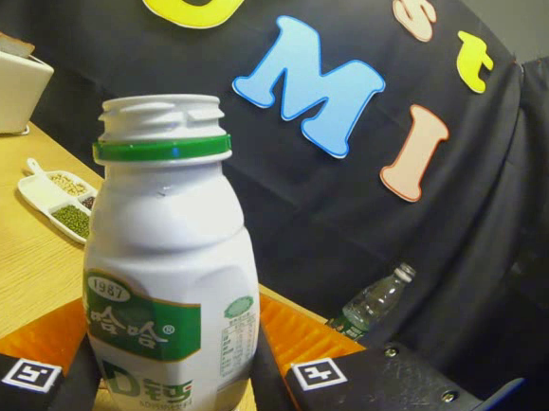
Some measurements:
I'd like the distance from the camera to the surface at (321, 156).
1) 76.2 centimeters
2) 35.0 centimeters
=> 1)
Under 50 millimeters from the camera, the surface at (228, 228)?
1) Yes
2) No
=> 2)
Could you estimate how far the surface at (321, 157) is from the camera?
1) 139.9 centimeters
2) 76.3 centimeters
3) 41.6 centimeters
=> 2)
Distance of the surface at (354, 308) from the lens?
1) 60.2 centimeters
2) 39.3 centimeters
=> 2)
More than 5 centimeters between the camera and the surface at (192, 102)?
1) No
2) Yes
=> 2)
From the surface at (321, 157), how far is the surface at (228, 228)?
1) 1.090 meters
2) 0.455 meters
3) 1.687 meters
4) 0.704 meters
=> 4)
